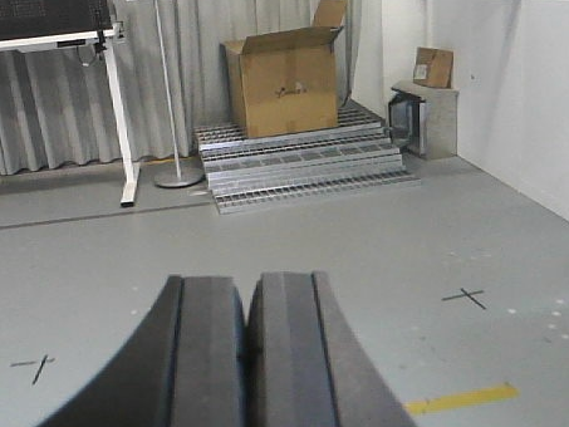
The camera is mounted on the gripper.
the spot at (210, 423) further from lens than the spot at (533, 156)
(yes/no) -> No.
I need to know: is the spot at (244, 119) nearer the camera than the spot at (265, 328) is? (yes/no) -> No.
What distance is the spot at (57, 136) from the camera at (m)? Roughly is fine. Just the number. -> 3.5
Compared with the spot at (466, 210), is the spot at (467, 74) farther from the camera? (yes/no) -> Yes.
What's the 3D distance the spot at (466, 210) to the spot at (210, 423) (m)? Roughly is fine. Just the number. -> 2.7
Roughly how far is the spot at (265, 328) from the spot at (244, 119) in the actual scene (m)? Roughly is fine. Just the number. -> 3.1
